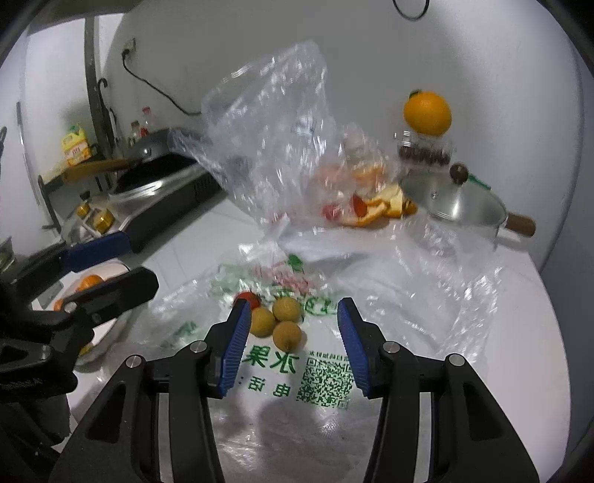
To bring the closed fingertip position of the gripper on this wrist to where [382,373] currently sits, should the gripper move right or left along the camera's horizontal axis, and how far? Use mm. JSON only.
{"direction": "right", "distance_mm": 29}

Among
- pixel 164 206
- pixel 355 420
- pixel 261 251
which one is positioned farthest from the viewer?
pixel 164 206

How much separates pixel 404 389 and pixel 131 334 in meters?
0.267

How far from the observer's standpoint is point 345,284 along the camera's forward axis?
20.7 cm

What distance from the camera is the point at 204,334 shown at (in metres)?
0.202

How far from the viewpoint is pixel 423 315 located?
14.7 centimetres

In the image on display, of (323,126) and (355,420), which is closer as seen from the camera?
(355,420)

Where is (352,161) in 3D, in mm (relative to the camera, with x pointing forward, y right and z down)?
(360, 100, -137)

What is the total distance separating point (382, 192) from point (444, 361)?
335 millimetres

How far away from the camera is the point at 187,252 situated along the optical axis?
322 millimetres

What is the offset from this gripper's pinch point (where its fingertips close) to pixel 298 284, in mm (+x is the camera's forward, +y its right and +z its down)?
(97, 4, 5)

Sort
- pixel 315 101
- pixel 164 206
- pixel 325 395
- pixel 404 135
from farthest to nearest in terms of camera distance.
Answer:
pixel 404 135 > pixel 164 206 > pixel 315 101 > pixel 325 395

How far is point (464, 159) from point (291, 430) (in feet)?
2.007

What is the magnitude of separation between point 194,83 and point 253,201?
1.759 feet

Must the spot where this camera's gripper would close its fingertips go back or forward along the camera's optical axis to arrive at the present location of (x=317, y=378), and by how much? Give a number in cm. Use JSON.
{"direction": "forward", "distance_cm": 3.1}

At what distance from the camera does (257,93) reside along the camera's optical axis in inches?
10.32

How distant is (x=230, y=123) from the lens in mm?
275

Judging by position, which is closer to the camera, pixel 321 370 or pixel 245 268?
pixel 321 370

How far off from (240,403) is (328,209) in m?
0.254

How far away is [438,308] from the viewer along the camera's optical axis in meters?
0.138

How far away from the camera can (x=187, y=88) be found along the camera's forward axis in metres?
0.561

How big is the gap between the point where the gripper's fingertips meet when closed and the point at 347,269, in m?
0.094

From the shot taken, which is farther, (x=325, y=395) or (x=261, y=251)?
(x=261, y=251)

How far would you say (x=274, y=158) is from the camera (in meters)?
0.301

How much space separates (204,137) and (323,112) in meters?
0.276

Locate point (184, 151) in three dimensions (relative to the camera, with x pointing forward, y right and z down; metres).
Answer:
(0.413, -0.229, -0.193)

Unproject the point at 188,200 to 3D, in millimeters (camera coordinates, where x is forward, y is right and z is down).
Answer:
(406, -204, -83)
